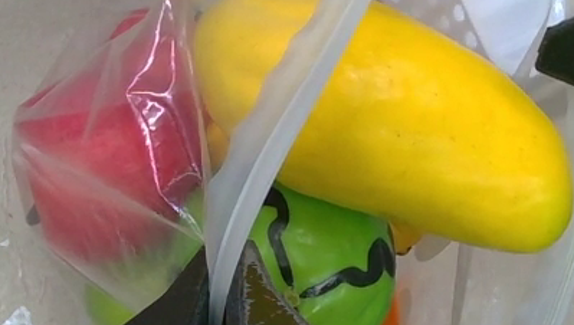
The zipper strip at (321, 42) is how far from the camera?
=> Maybe 0.144 meters.
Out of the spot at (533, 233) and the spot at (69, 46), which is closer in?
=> The spot at (533, 233) is closer to the camera.
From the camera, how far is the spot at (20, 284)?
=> Roughly 0.305 meters from the viewpoint.
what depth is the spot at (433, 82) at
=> It's 0.159 meters away.
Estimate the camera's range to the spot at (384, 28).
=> About 0.164 meters from the camera.
